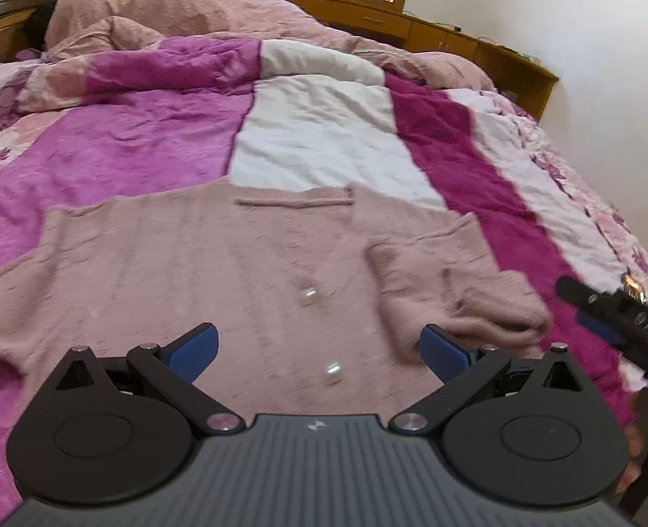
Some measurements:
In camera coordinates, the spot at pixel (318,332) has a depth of 23.4 cm.
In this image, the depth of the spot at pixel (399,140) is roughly 55.7 cm.
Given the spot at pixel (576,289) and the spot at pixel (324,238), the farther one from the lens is the spot at pixel (324,238).
